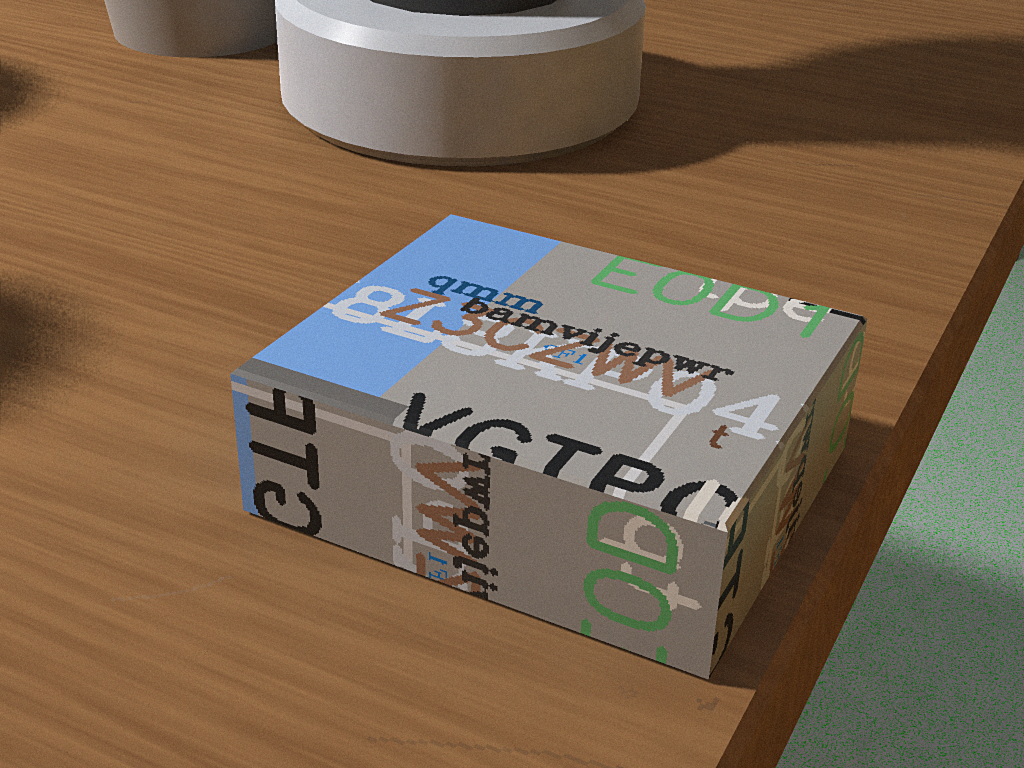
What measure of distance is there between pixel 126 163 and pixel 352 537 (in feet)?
0.58

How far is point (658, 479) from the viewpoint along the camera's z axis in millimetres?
201

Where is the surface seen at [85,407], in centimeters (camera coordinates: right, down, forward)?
(-8.1, 0.4, 26.7)

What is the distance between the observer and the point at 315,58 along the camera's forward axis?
0.37m

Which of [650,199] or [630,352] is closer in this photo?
[630,352]

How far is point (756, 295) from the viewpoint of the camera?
251 mm

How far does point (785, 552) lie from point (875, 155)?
0.18 m

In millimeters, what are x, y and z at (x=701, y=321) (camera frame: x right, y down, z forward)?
(33, -11, 242)

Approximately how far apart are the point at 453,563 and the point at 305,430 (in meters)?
0.03

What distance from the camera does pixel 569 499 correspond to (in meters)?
0.20

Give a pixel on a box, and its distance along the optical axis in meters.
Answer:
[555,431], 0.211 meters

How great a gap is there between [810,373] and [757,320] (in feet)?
0.06

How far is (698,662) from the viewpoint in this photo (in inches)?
8.10

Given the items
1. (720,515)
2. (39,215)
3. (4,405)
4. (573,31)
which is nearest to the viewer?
(720,515)

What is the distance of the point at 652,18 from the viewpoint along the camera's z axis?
48.9cm

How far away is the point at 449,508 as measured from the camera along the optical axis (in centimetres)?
21.5

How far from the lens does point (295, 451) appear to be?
0.23 meters

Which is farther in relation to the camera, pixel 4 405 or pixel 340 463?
pixel 4 405
